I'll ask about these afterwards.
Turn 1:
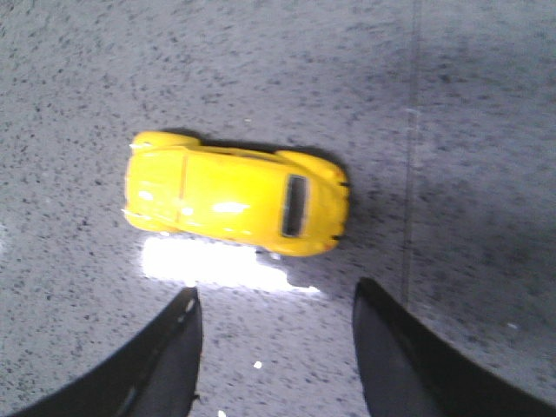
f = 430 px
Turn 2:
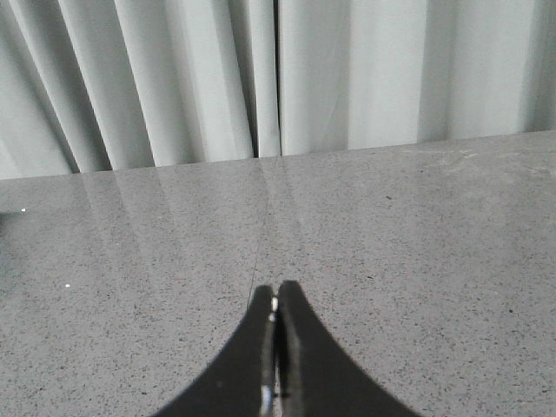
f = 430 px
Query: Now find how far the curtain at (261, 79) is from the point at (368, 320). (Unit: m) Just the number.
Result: 0.441
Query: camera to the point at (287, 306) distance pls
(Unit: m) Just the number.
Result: 0.097
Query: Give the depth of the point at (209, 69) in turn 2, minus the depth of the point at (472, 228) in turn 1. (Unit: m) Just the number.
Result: 0.509
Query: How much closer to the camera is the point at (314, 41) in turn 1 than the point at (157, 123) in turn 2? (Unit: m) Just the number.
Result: 0.562
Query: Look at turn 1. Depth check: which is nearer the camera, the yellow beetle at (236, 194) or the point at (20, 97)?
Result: yellow beetle at (236, 194)
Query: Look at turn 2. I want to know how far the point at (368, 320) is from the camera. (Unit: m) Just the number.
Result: 0.388
